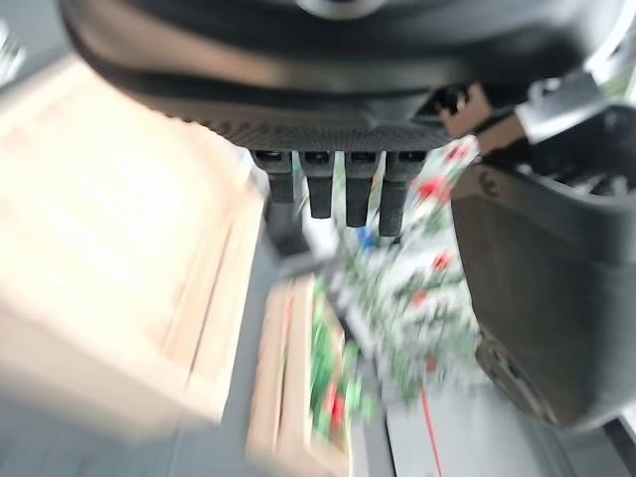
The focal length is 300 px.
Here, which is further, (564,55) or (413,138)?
(413,138)

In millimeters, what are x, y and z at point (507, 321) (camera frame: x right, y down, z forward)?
(45, 20, 78)

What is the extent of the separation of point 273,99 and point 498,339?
8.3cm

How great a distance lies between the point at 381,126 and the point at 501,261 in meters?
0.042

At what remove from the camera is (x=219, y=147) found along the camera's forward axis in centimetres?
52.0

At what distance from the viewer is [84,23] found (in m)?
0.047

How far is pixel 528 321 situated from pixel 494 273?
0.013 m

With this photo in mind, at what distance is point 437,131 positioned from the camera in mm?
66

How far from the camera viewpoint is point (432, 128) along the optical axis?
0.066 m

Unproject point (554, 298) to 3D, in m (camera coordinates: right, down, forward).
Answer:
(0.046, 0.011, 0.064)

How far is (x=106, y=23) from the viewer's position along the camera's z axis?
0.047 metres

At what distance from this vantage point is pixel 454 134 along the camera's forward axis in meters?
0.063

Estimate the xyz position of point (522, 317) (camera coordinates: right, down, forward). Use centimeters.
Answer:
(4.6, 1.7, 7.3)

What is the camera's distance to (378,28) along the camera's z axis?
0.151 feet

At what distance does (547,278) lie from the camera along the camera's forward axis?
63mm

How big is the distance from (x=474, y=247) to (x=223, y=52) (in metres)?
0.068

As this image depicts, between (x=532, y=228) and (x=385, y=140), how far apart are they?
1.45 inches

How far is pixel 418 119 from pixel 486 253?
0.118 ft

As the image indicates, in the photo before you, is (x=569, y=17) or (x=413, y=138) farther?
(x=413, y=138)

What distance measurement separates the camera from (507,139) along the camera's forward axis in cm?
5.8

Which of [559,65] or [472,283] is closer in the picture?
[559,65]
